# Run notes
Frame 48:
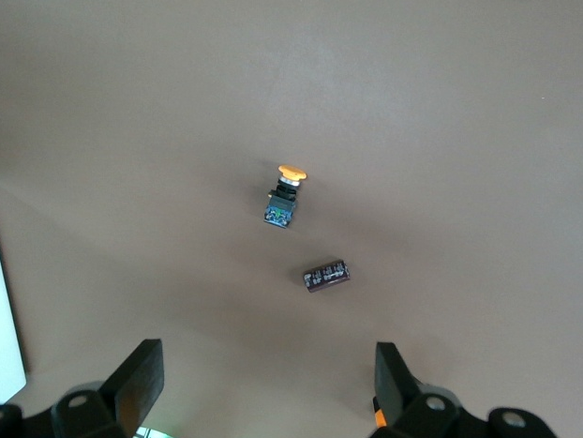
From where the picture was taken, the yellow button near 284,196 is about forty-nine centimetres away.
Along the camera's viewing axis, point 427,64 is forty-six centimetres out.
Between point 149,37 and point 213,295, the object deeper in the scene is point 213,295.
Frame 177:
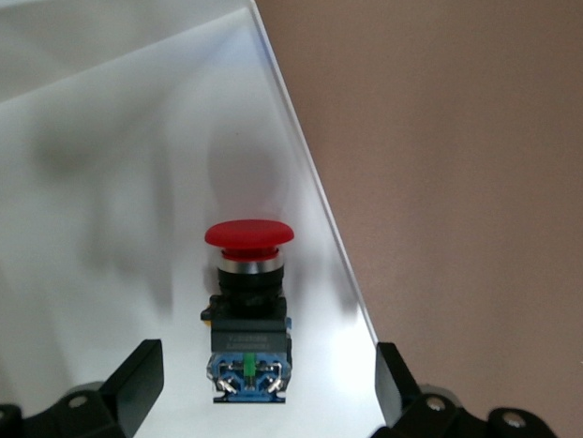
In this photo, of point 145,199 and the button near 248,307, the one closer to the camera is the button near 248,307.
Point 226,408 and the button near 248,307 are seven centimetres apart.
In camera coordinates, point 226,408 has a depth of twenty centimetres.
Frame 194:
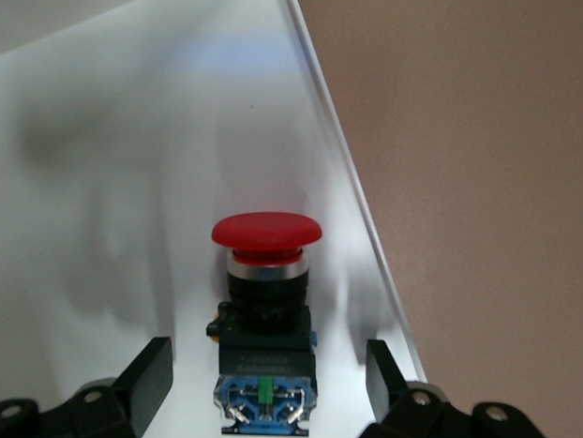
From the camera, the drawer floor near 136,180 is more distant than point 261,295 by four centimetres.
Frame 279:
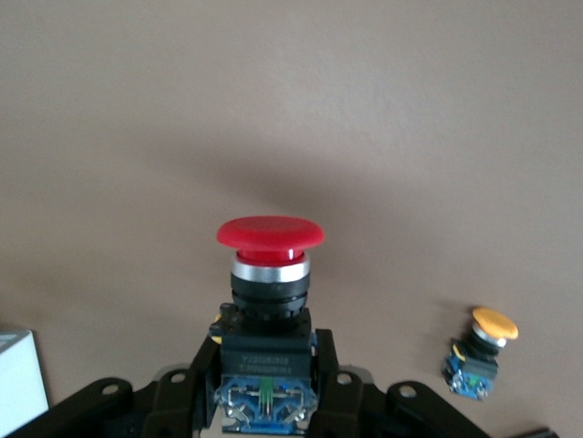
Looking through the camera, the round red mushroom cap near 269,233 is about thirteen centimetres away.
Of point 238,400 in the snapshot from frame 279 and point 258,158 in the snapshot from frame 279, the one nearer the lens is point 238,400 in the snapshot from frame 279.
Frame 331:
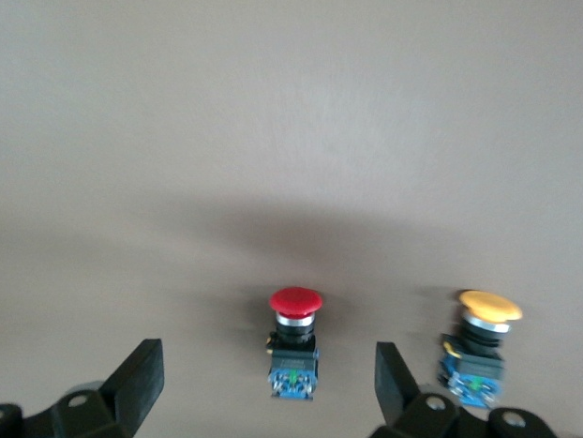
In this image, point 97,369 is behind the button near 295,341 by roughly five centimetres.
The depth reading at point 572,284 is twenty-seven centimetres.
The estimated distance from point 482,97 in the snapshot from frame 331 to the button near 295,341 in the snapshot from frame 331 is twenty-two centimetres.
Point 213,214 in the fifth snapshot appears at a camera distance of twenty-nine centimetres.
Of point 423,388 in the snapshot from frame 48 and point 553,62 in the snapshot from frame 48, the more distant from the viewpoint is point 553,62 in the snapshot from frame 48.
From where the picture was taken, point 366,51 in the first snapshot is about forty-six centimetres away.
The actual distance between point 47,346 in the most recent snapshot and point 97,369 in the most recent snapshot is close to five centimetres.
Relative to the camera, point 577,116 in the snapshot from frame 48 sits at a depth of forty-six centimetres.
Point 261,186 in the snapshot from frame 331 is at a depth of twenty-eight centimetres.
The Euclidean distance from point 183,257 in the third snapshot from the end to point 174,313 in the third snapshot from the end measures three centimetres.
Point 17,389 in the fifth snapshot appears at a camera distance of thirty-two centimetres.
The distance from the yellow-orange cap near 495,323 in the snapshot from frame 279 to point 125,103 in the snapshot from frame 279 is thirty-eight centimetres.
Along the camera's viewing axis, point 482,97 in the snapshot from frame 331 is twenty-six centimetres out.
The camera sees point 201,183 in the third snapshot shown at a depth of seventeen centimetres.
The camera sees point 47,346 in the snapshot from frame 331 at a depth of thirty-one centimetres.
